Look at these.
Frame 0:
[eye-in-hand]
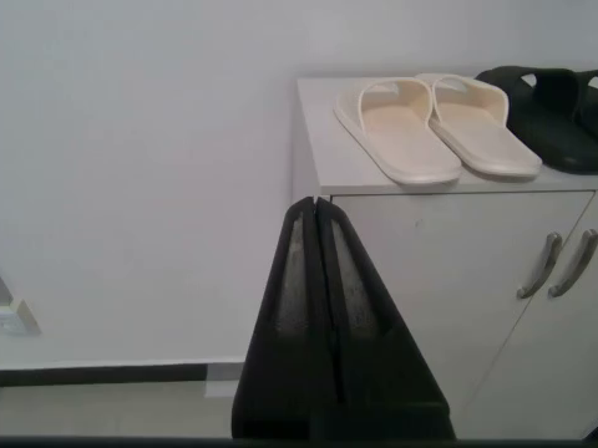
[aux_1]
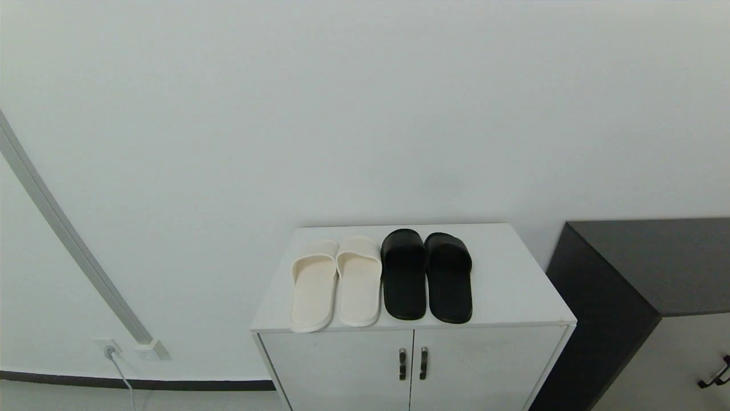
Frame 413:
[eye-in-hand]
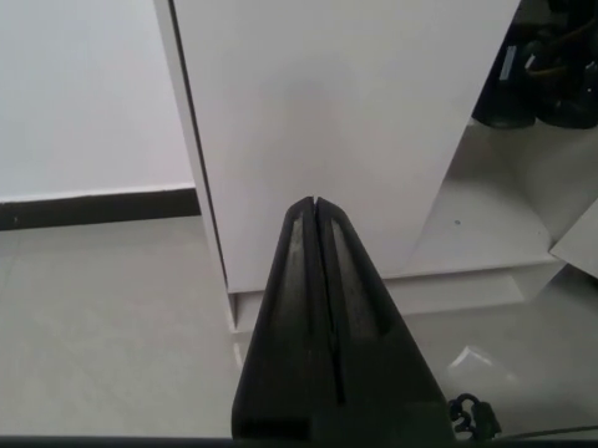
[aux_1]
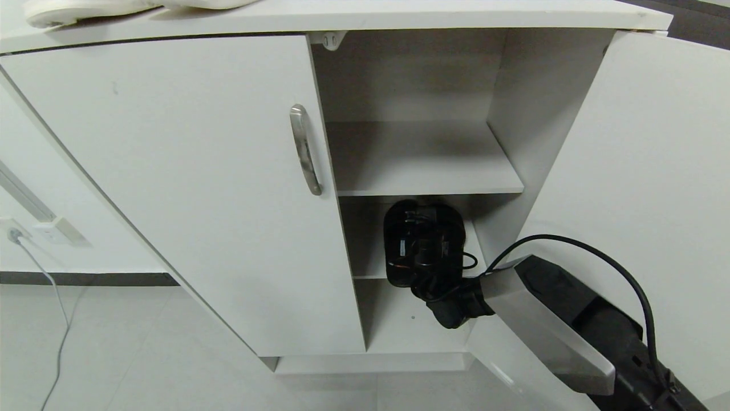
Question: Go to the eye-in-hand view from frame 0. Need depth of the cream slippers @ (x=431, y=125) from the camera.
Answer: About 37.2 centimetres

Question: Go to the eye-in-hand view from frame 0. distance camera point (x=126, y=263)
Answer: About 64.1 centimetres

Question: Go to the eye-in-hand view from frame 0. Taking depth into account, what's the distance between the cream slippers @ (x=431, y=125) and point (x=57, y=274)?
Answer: About 60.5 centimetres

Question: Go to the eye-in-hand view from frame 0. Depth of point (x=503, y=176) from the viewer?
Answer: About 32.8 centimetres

